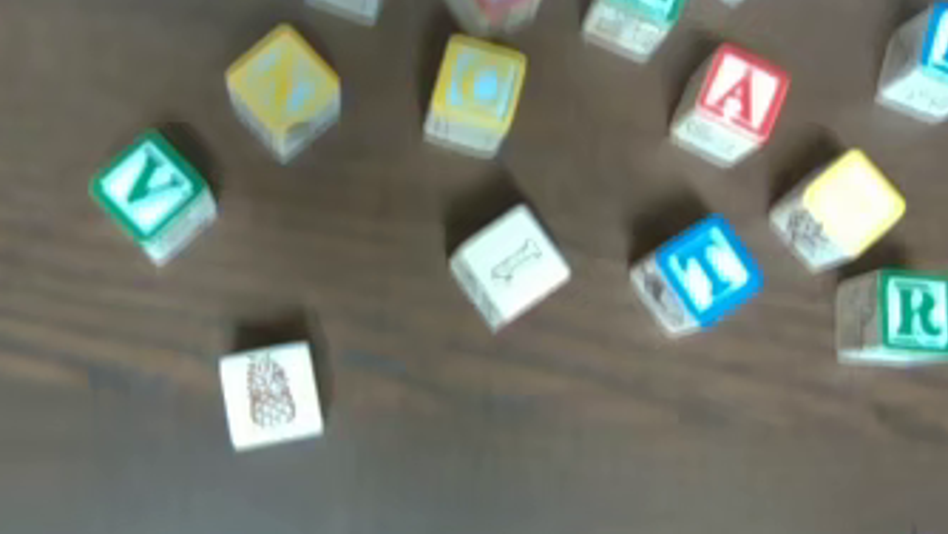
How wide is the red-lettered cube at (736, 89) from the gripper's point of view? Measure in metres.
Around 0.034 metres across.
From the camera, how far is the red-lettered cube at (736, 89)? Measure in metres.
The camera is 0.344 metres from the red-lettered cube at (736, 89).
